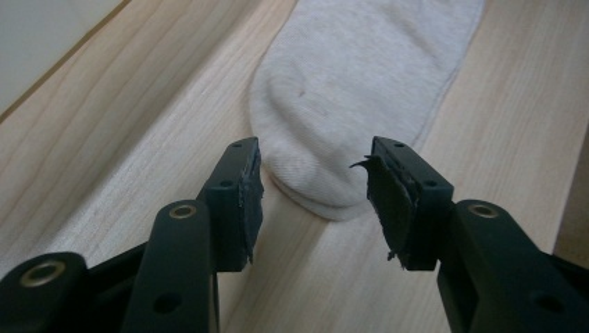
Input: Estimate the true distance between the spot at pixel 417,185 and the spot at pixel 11,204. Give it in inches. A rough figure will do.
Output: 5 in
Input: The spot at pixel 475,104 or the spot at pixel 11,204: which one is farther away from the camera?
Output: the spot at pixel 475,104
Input: Please report the distance between the lens and the spot at pixel 29,78. Give it in inches. A rough figure will do.
Output: 4 in
Input: camera to the spot at pixel 417,185 distance pls
Give it in inches. A rough figure will do.
Output: 3 in
Input: From where this photo was taken, how far away is the spot at pixel 332,285 (inches)? A rough figure will do.
Output: 5 in
Input: What's the straight distance from the spot at pixel 332,285 over to the spot at pixel 29,78 (inches)? A rough figure will do.
Output: 5 in
Input: What's the distance to the spot at pixel 324,249 from the camera position (inches)? A rough figure will do.
Output: 5 in
Input: How far does the spot at pixel 331,174 lie from the point of view of this shot (inches)? A rough figure will do.
Output: 5 in
